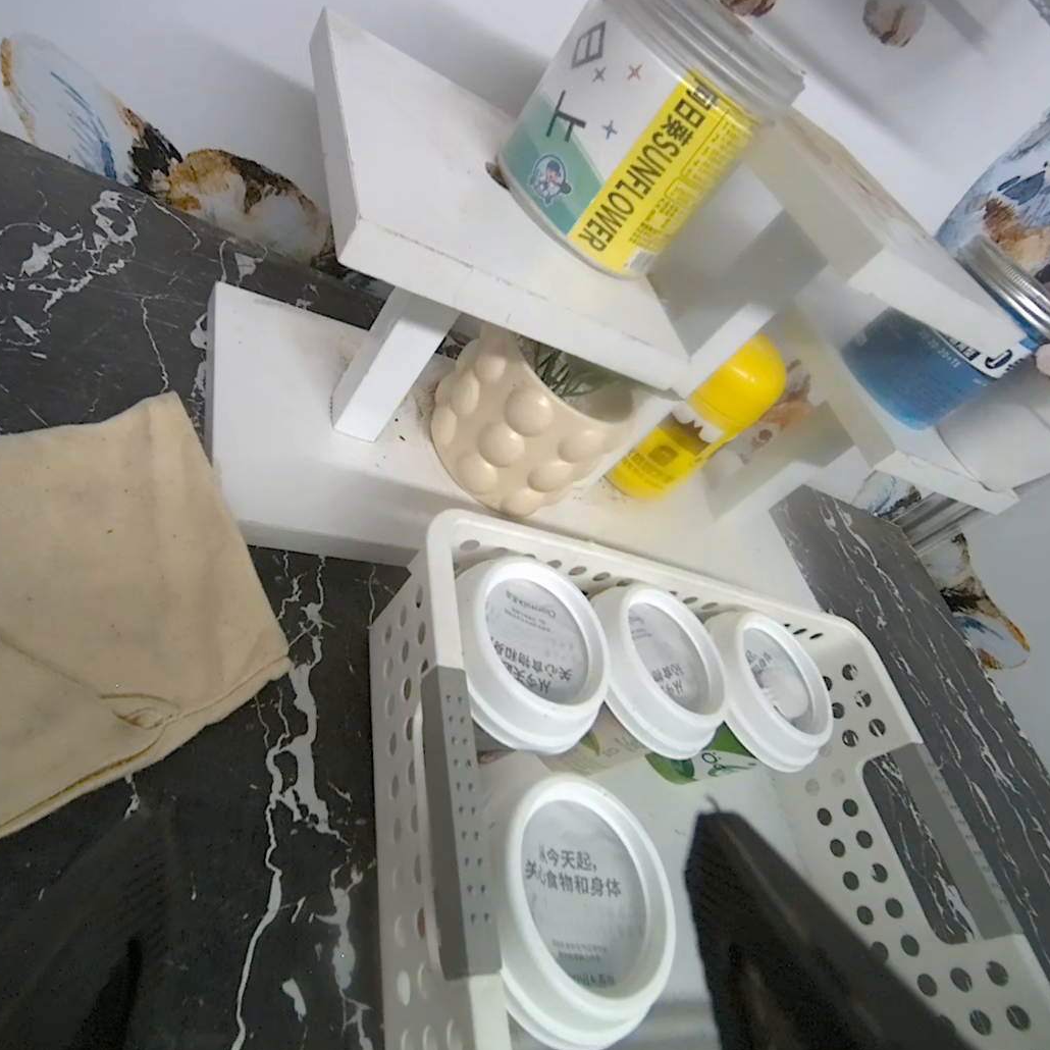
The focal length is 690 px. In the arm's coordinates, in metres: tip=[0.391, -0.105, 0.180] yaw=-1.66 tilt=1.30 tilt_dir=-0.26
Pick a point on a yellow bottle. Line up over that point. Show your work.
Yellow bottle: pixel (740, 389)
Where the gripper would land: (145, 1023)
Error right in the picture: about 0.242 m
Error up in the picture: about 0.290 m
Picture right, in the arm's axes = (cos(yaw), sin(yaw)) = (cos(-1.66), sin(-1.66)) = (-0.089, -0.996)
Picture up, in the arm's axes = (-sin(yaw), cos(yaw)) = (0.996, -0.089)
Move = error right * picture right + error up * picture up = 0.242 * (-0.089, -0.996) + 0.290 * (0.996, -0.089) = (0.267, -0.267) m
New position = tip + move = (0.391, -0.105) + (0.267, -0.267) = (0.658, -0.372) m
Distance to move = sqrt(0.267^2 + (-0.267)^2) = 0.378 m
Lined up to begin with (within 0.02 m)? 0.378 >= 0.02, so no
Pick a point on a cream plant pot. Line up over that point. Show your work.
Cream plant pot: pixel (516, 444)
Where the gripper would land: (145, 1023)
Error right in the picture: about 0.108 m
Error up in the picture: about 0.223 m
Picture right, in the arm's axes = (cos(yaw), sin(yaw)) = (cos(-1.66), sin(-1.66)) = (-0.089, -0.996)
Picture up, in the arm's axes = (-sin(yaw), cos(yaw)) = (0.996, -0.089)
Move = error right * picture right + error up * picture up = 0.108 * (-0.089, -0.996) + 0.223 * (0.996, -0.089) = (0.212, -0.127) m
New position = tip + move = (0.391, -0.105) + (0.212, -0.127) = (0.603, -0.232) m
Distance to move = sqrt(0.212^2 + (-0.127)^2) = 0.247 m
Lined up to begin with (within 0.02 m)? 0.247 >= 0.02, so no
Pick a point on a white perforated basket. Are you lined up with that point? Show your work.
White perforated basket: pixel (979, 980)
Where the gripper would land: (145, 1023)
Error right in the picture: about 0.364 m
Error up in the picture: about 0.032 m
Picture right, in the arm's axes = (cos(yaw), sin(yaw)) = (cos(-1.66), sin(-1.66)) = (-0.089, -0.996)
Picture up, in the arm's axes = (-sin(yaw), cos(yaw)) = (0.996, -0.089)
Move = error right * picture right + error up * picture up = 0.364 * (-0.089, -0.996) + 0.032 * (0.996, -0.089) = (-0.001, -0.365) m
New position = tip + move = (0.391, -0.105) + (-0.001, -0.365) = (0.390, -0.470) m
Distance to move = sqrt((-0.001)^2 + (-0.365)^2) = 0.365 m
Lined up (within 0.02 m)? 0.365 >= 0.02, so no
